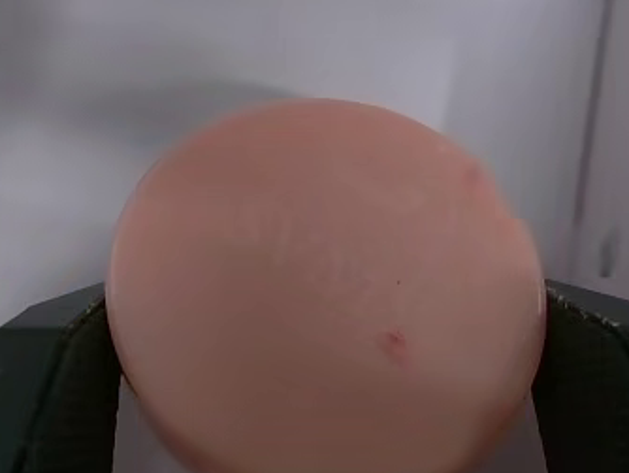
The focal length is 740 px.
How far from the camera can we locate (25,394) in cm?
6.5

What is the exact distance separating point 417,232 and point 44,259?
6.5 cm

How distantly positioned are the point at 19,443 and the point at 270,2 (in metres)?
0.099

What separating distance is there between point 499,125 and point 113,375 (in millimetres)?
83

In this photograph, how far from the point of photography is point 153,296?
0.080 metres

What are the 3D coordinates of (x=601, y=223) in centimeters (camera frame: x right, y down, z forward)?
(4.5, -0.2, 12.1)

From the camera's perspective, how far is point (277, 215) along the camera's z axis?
0.084 metres

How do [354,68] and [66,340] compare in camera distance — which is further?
[354,68]

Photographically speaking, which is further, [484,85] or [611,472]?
[484,85]

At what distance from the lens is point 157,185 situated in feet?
0.279

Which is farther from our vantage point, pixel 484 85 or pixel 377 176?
pixel 484 85

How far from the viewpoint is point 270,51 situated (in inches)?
5.24

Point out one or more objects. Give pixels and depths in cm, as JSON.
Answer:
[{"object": "pink makeup sponge", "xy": [328, 306], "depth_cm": 8.0}]

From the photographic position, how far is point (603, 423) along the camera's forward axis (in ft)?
0.249

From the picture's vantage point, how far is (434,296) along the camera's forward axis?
0.082 meters

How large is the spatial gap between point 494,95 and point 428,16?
19 mm

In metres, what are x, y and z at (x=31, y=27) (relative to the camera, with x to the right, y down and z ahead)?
(-0.050, -0.037, 0.128)

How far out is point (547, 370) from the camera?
0.089 metres
